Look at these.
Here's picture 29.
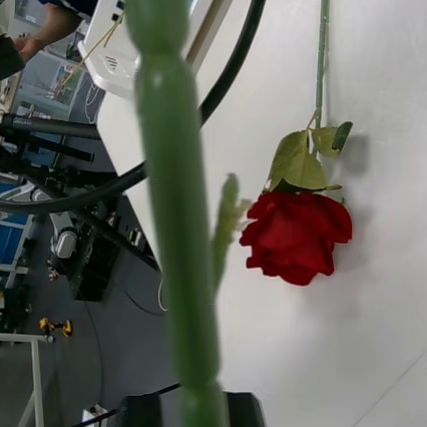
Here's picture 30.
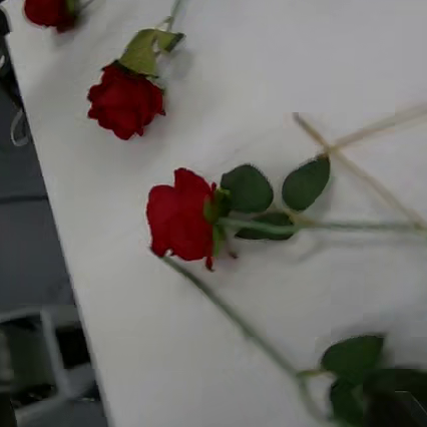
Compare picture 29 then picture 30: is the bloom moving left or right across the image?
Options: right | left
left

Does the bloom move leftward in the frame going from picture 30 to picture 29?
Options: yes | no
no

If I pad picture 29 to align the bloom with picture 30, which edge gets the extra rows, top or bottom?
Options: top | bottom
bottom

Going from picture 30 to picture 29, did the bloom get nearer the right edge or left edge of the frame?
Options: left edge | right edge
right edge

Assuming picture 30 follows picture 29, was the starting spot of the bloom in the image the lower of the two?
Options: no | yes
yes

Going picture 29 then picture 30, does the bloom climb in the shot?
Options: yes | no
yes

